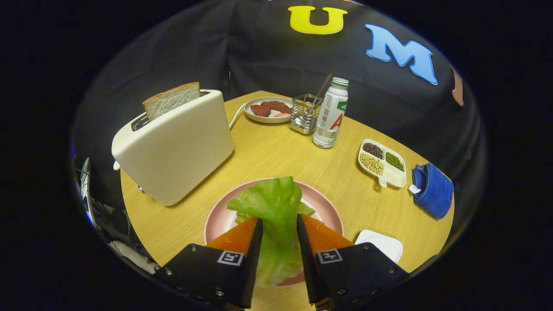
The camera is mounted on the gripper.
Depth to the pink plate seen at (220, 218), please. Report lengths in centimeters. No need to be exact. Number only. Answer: 20
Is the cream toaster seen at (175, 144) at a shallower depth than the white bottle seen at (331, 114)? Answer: yes
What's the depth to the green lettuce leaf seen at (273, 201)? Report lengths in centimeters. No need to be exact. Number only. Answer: 15
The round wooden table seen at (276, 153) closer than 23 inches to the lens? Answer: yes
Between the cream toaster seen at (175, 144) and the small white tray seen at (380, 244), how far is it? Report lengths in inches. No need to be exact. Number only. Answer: 16
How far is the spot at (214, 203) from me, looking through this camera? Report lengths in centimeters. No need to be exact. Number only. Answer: 24
